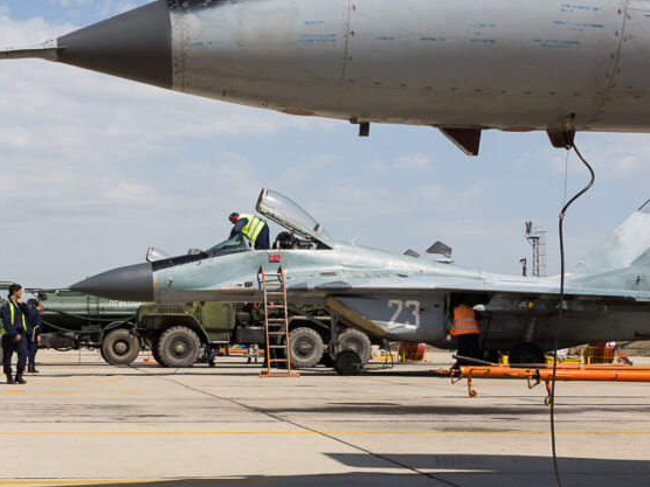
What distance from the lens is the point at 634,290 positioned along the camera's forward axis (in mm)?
23577

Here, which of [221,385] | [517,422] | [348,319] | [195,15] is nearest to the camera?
[195,15]

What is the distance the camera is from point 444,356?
1800 inches

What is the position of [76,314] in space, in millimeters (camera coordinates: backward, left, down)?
(-26034, 6346, 1823)

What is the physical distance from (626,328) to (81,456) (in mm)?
17021

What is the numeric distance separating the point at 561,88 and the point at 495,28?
523 mm

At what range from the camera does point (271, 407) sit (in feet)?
41.3

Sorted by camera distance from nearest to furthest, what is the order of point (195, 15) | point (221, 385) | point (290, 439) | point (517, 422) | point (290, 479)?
point (195, 15) < point (290, 479) < point (290, 439) < point (517, 422) < point (221, 385)

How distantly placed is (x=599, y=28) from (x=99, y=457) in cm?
472

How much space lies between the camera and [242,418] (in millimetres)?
10847

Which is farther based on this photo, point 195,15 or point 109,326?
point 109,326

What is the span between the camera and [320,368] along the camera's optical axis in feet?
88.6

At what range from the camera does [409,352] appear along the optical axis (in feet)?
105

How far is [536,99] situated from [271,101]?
4.61 ft

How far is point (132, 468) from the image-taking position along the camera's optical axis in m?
7.08

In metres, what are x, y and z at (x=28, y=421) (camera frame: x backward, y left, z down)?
(-10.40, 3.02, 1.81)

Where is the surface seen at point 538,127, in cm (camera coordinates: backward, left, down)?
(-574, -118, -64)

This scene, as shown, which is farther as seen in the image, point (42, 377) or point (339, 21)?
point (42, 377)

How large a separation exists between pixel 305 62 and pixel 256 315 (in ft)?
63.9

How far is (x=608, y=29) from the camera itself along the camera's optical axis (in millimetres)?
5353

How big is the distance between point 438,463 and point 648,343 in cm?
4403

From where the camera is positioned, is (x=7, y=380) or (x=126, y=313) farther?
(x=126, y=313)

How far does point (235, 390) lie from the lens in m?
15.8
